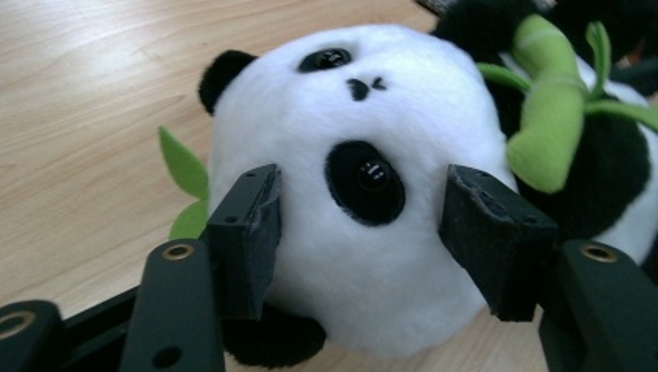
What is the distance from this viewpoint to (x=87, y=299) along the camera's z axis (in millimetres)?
143

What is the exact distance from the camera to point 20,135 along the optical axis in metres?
0.17

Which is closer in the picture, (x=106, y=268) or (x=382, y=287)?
(x=382, y=287)

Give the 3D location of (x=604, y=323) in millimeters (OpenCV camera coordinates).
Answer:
(41, 21, 50)

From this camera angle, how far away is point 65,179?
0.547 ft

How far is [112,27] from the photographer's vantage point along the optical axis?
8.86 inches

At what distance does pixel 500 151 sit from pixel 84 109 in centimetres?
21.2

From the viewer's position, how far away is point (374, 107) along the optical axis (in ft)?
0.37

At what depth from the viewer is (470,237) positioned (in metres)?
0.08

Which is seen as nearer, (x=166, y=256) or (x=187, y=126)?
(x=166, y=256)

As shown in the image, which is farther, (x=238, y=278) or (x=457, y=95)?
(x=457, y=95)

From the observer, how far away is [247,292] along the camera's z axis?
0.07 metres

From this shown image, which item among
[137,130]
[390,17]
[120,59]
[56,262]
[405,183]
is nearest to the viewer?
[405,183]

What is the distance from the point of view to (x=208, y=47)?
238mm

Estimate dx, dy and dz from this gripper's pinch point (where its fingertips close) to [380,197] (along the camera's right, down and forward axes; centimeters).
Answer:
(0.8, -0.4, 0.0)

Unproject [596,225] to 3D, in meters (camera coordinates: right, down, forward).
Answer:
(0.098, 0.014, 0.122)

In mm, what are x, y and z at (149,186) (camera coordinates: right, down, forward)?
(-94, 0, 176)

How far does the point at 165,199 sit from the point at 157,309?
0.13m

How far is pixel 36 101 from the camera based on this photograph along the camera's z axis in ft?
0.60

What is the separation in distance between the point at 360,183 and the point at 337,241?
2.1 cm

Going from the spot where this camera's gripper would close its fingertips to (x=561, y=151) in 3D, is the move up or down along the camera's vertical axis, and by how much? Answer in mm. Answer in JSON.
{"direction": "up", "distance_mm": 19}

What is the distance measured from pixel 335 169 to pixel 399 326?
0.06 m

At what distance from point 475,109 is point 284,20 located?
0.706 ft

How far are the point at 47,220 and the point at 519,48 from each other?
22.7 cm

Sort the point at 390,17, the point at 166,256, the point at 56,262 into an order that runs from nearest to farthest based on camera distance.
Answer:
the point at 166,256 < the point at 56,262 < the point at 390,17

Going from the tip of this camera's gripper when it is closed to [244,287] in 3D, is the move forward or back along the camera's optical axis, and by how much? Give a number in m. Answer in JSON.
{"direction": "back", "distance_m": 0.040}

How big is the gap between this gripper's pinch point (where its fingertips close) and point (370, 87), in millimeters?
42
